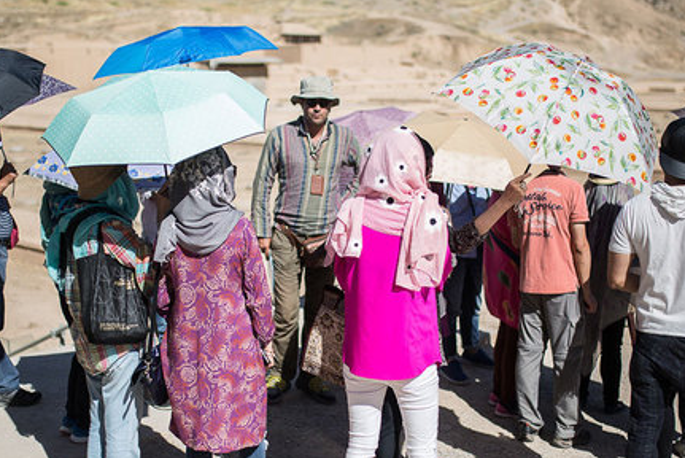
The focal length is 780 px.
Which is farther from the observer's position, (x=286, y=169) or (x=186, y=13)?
(x=186, y=13)

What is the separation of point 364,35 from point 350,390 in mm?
42786

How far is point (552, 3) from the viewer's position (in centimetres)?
6083

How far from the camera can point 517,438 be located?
4808 mm

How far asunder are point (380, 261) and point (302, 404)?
230 cm

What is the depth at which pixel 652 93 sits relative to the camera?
34.9m

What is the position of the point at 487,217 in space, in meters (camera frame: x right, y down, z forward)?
(0.63, -0.05, 3.39)

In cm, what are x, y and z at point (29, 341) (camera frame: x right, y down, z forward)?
(-347, 124, 856)

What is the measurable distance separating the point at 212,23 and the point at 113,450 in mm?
38442

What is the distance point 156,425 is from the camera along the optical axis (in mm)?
4804

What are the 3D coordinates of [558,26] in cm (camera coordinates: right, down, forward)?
(1515, -1419, 5534)

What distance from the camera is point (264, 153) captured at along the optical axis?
199 inches

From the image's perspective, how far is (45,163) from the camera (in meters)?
4.18

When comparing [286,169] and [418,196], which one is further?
[286,169]

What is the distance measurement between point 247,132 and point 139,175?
5.78 ft

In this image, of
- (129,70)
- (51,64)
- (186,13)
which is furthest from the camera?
(186,13)

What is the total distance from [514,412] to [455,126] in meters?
1.92

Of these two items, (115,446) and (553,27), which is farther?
(553,27)

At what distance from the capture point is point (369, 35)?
145 ft

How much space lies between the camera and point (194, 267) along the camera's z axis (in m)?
3.21

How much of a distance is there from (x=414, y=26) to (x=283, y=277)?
41.6 m

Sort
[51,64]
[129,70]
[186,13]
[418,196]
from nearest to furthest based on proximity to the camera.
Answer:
[418,196], [129,70], [51,64], [186,13]

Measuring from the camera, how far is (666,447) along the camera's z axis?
4.15m
